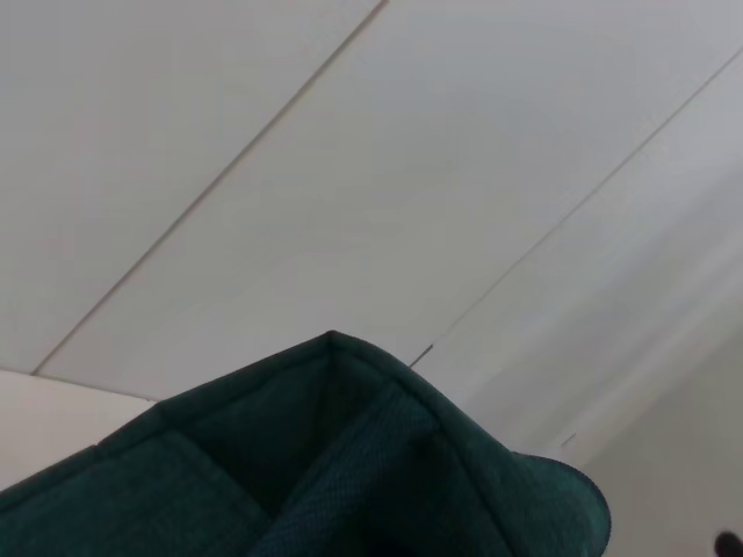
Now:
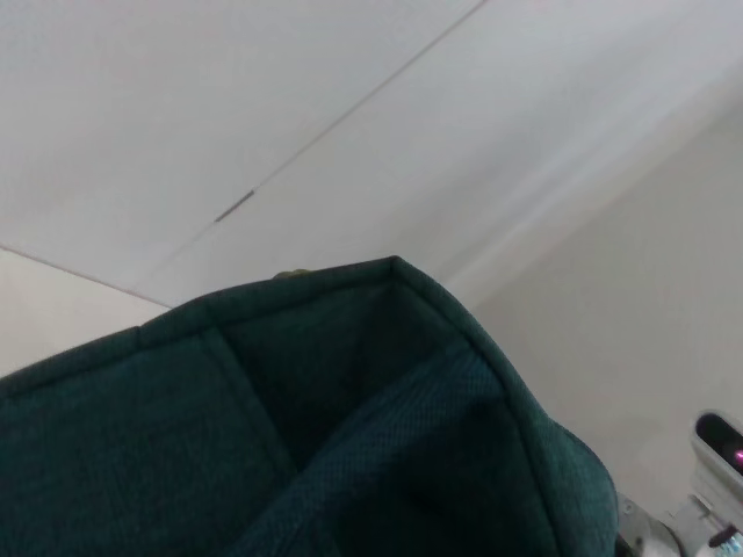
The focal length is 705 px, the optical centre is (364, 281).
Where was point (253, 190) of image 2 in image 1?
[432, 344]
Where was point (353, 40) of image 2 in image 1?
[502, 227]
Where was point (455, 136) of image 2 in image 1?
[603, 271]
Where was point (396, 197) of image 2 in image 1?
[554, 328]
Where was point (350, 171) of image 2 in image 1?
[508, 317]
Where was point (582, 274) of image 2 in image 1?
out of view
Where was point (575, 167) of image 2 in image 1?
[734, 268]
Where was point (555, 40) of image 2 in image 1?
[687, 179]
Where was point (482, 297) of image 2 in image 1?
[657, 396]
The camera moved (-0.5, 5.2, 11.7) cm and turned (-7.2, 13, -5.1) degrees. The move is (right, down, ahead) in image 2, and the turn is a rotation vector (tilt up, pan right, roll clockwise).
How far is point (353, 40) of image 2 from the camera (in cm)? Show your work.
Same point in image 1: (502, 227)
Lens distortion: small
With the camera's turn undone = (502, 227) rotated by (7.2, -13, 5.1) degrees = (349, 144)
Parallax in y = 144 - 40 = 104 px
Pixels from centre = 144 - 281 = -137 px
Depth = (focal length * move down - pixels from centre * move ahead) / parallax = (705 * 5.2 - (-137) * 11.7) / 104 = (3666 - (-1602.9)) / 104 = 5268.9 / 104 = 50.7 cm
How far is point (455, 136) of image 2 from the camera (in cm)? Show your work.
Same point in image 1: (603, 271)
Lens distortion: small
With the camera's turn undone = (603, 271) rotated by (7.2, -13, 5.1) degrees = (440, 198)
Parallax in y = 198 - 136 = 62 px
Pixels from centre = 198 - 281 = -83 px
Depth = (focal length * move down - pixels from centre * move ahead) / parallax = (705 * 5.2 - (-83) * 11.7) / 62 = (3666 - (-971.1)) / 62 = 4637.1 / 62 = 74.8 cm
